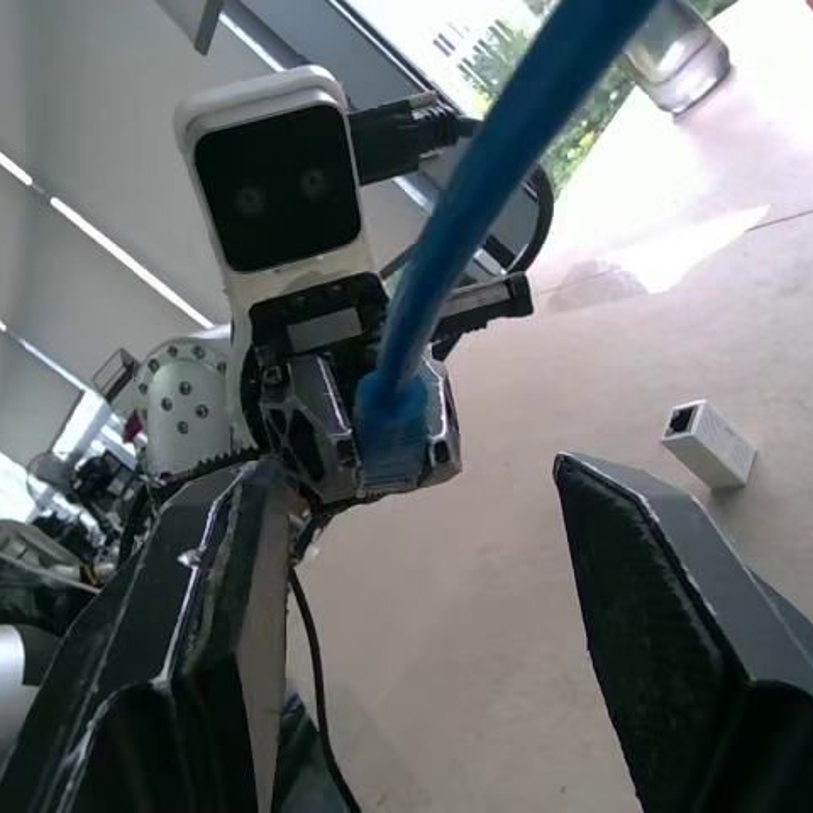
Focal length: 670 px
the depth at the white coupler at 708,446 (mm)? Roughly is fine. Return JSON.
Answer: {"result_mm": 271}
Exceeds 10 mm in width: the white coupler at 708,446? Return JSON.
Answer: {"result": true}
